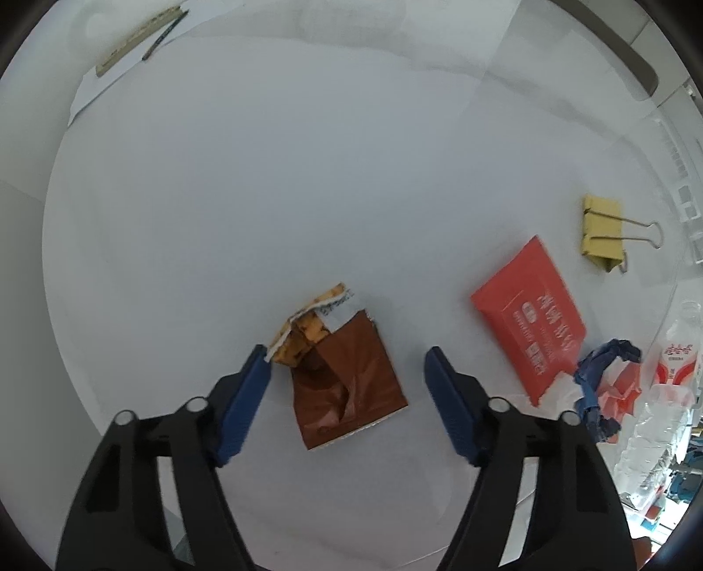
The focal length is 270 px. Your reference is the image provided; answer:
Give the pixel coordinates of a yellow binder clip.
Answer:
(602,232)

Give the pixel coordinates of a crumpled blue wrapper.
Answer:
(592, 387)

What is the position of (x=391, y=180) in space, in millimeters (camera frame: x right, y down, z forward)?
(22, -56, 133)

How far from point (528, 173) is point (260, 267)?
17.3 cm

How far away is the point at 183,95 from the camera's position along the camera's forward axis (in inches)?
5.71

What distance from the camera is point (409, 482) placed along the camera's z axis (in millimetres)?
111

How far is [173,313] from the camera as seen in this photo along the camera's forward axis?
0.122m

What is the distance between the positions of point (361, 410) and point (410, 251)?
7.6 cm

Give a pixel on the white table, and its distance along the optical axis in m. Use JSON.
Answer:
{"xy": [263, 197], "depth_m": 0.131}

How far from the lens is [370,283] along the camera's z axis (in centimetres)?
12.5

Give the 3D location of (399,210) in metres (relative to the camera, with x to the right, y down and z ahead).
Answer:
(0.025, -0.038, 0.130)

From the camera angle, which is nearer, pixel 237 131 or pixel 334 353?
pixel 334 353

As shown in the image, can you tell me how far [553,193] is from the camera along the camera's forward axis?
0.442 ft

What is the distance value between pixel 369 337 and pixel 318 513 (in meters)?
0.106

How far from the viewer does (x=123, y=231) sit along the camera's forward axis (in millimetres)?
129

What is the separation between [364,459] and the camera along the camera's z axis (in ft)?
0.372

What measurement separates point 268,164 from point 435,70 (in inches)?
5.79

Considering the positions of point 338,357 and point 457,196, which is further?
point 457,196

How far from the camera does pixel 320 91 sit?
14.2 centimetres

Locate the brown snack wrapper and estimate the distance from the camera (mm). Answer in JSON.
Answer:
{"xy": [346, 390], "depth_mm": 103}

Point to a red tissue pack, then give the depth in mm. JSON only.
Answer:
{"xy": [530, 316], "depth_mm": 110}

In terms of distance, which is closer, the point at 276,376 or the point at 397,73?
the point at 276,376
